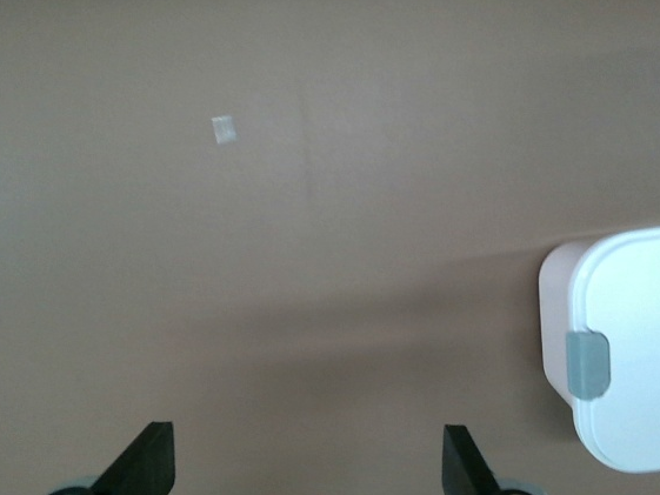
1. Is the spot at pixel 42,107 less than 370 mm away from where the picture was taken? Answer yes or no.
no
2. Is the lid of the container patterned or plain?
The lid is plain, with no printed pattern.
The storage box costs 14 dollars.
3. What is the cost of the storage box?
The storage box costs 14 dollars.
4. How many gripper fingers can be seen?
Two gripper fingers can be seen.
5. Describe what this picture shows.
A gripper's dark fingers reach in at the bottom edge over a plain brownish surface, with a white lidded container at the right and a small pale square higher up on the left.
